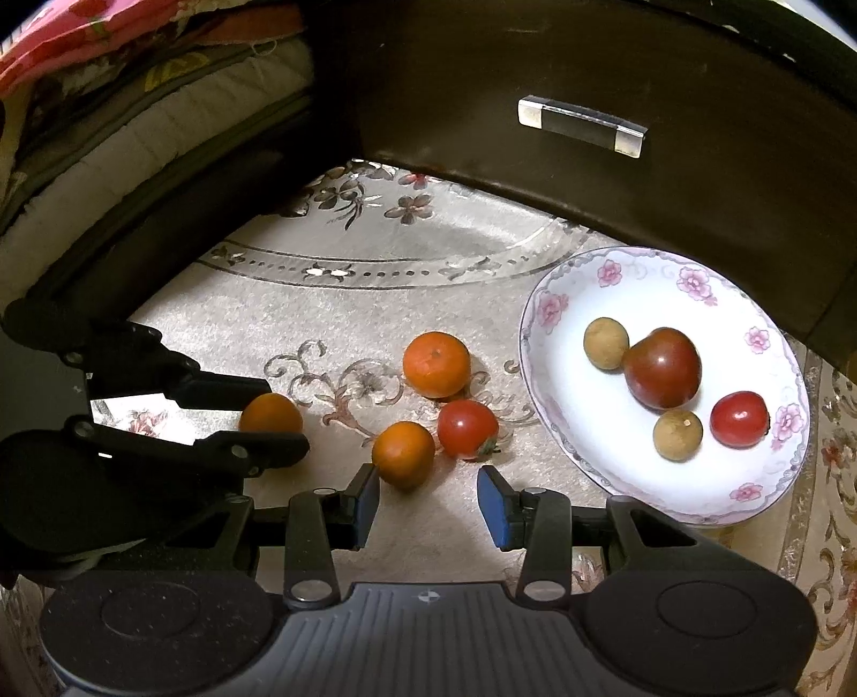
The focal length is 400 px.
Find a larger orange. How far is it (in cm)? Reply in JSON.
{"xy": [436, 363], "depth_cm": 19.9}
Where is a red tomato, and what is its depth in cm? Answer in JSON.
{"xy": [467, 429], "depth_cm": 18.1}
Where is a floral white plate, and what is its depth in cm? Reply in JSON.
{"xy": [697, 492], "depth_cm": 15.7}
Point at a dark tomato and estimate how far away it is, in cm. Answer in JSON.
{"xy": [663, 366], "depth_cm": 17.0}
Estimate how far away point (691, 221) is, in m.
0.22
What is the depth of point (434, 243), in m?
0.29
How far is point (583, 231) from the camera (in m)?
0.28
